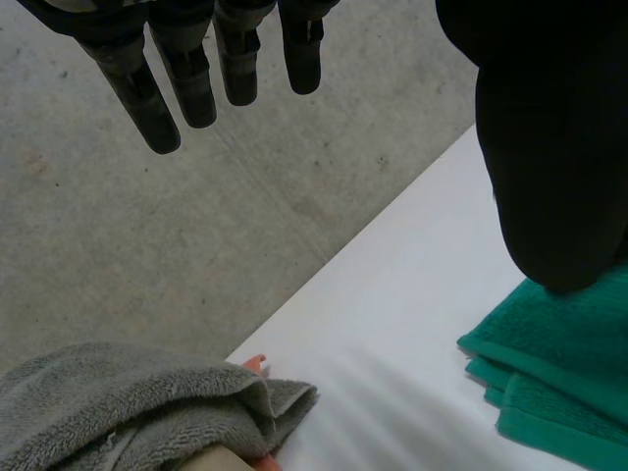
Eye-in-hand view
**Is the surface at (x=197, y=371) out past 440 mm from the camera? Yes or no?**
no

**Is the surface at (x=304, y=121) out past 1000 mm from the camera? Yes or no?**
no

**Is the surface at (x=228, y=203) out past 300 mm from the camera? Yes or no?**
yes

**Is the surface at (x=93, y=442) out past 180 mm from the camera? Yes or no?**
yes

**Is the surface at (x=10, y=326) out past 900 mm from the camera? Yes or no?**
no

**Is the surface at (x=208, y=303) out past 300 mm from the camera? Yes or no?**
yes

